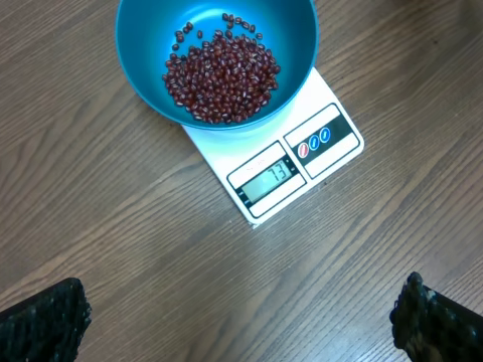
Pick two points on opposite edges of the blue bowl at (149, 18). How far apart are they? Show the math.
Actual span ≈ 15.9 cm
Edge pixels: (121, 65), (313, 65)
Span in the image = 313 - 121 = 192 px
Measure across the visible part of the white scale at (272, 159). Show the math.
Actual span ≈ 15.2 cm
Edge pixels: (219, 178), (336, 98)
Span in the image = sqrt((336 - 219)^2 + (178 - 98)^2) = 142 px
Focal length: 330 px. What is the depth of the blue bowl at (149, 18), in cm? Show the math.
Distance = focal length * actual span / span in the image = 330 * 15.9 / 192 = 27.3 cm
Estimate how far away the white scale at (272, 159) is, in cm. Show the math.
Distance = focal length * actual span / span in the image = 330 * 15.2 / 142 = 35.3 cm
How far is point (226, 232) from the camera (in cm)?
35.6
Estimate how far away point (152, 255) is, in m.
0.351
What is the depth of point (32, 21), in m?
0.370
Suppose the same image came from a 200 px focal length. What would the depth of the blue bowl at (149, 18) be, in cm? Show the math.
Distance = focal length * actual span / span in the image = 200 * 15.9 / 192 = 16.6 cm
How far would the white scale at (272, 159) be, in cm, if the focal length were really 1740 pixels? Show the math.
Distance = focal length * actual span / span in the image = 1740 * 15.2 / 142 = 186.3 cm
